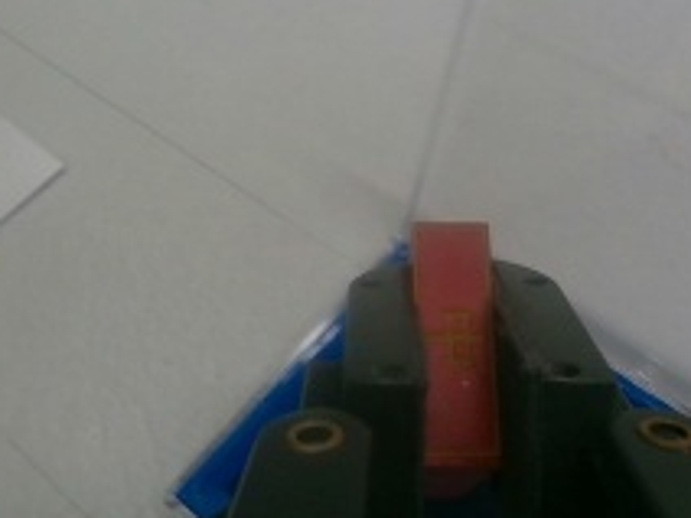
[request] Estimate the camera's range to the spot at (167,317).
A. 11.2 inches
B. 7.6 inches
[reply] B
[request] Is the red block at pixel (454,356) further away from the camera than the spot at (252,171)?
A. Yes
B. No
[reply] B
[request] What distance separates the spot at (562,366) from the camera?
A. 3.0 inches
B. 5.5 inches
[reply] A
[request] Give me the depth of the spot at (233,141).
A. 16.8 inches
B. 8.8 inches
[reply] B
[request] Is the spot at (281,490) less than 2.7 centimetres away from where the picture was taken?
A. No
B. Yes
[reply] A
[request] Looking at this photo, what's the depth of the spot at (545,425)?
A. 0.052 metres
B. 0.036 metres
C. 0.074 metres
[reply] C
